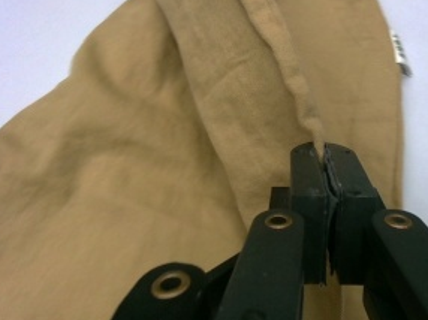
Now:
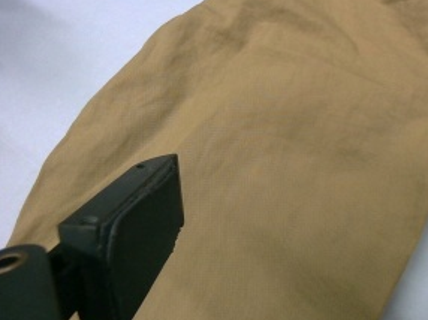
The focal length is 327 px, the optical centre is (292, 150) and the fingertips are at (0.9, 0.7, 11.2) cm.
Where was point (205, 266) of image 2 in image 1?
out of view
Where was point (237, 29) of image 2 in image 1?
[57, 174]
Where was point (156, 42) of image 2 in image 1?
out of view
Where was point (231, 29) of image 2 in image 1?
[46, 175]
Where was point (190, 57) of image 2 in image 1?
out of view
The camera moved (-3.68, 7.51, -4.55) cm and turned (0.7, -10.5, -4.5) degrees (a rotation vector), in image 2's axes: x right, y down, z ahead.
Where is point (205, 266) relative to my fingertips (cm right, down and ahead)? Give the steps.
Match in image 1: out of view, so can't triangulate
Depth ≈ 14.1 cm
Right of the camera = (x − centre x) × depth ÷ focal length = (205 − 292) × 14.1 ÷ 327 = -3.8 cm
Down from the camera = (y − centre y) × depth ÷ focal length = (266 − 150) × 14.1 ÷ 327 = 5.0 cm
Offset = (right, down, depth) − fingertips = (-3.8, 5.0, 14.1) − (0.9, 0.7, 11.2) = (-4.7, 4.3, 2.9) cm
Between the fingers? no
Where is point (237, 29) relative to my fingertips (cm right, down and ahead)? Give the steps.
Match in image 1: (57, 174)
Lens distortion: small
Without the rotation = (57, 174) rotated by (-0.7, 10.5, 4.5) degrees = (137, 161)
Disparity in y = 161 − 29 = 132 px
Pixels from centre = 161 − 150 = 11 px
Depth = (focal length × move down − pixels from centre × move ahead) ÷ disparity = (327 × 7.51 − 11 × (-4.55)) ÷ 132 = (2455.77 − (-50.05)) ÷ 132 = 2505.82 ÷ 132 = 19.0 cm
Right of the camera = (x − centre x) × depth ÷ focal length = (237 − 292) × 19.0 ÷ 327 = -3.2 cm
Down from the camera = (y − centre y) × depth ÷ focal length = (29 − 150) × 19.0 ÷ 327 = -7.0 cm
Offset = (right, down, depth) − fingertips = (-3.2, -7.0, 19.0) − (0.9, 0.7, 11.2) = (-4.1, -7.7, 7.8) cm
Between the fingers? no
